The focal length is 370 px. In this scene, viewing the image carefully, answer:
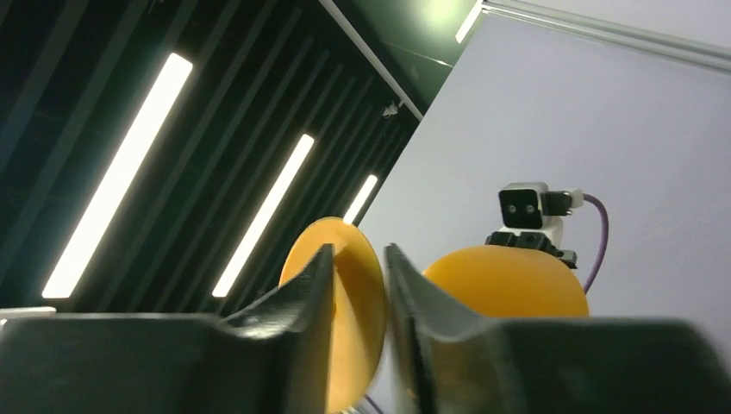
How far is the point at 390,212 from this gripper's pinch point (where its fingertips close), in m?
0.798

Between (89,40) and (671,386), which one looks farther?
(89,40)

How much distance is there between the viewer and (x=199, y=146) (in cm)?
179.5

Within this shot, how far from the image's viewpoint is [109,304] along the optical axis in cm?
185.1

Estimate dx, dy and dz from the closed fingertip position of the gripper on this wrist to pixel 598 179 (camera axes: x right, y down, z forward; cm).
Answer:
(47.4, -7.4, 59.4)

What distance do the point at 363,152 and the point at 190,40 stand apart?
4.654 ft

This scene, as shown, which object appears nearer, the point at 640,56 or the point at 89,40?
the point at 640,56

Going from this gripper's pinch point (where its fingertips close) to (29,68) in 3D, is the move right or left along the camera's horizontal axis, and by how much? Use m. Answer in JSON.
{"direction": "left", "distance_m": 1.113}

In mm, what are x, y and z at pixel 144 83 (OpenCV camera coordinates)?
(-884, -504, 1490)

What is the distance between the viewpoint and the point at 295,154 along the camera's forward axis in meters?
2.252

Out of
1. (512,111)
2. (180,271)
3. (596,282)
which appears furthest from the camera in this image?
(180,271)

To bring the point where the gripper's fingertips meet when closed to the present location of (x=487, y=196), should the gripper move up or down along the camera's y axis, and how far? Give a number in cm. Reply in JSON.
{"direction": "up", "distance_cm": 4.4}

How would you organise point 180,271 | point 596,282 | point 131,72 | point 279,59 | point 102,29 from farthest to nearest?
1. point 180,271
2. point 279,59
3. point 131,72
4. point 102,29
5. point 596,282

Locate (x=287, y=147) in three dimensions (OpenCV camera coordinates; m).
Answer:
(-0.450, -0.361, 2.201)

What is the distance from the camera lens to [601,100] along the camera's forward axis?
76.5 cm

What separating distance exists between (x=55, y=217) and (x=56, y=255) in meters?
0.161

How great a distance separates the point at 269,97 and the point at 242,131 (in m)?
0.227

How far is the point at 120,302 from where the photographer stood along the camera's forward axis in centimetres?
191.3

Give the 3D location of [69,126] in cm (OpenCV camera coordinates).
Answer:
(-108.9, -30.3, 136.6)

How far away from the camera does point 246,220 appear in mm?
2272

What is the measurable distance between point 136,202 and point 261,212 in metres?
0.721

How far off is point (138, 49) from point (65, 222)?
2.590 ft

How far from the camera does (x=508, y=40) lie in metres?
0.876

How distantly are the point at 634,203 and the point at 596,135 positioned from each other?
0.509ft

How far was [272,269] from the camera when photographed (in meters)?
2.710

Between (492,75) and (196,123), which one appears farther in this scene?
(196,123)

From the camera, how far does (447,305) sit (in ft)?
0.282
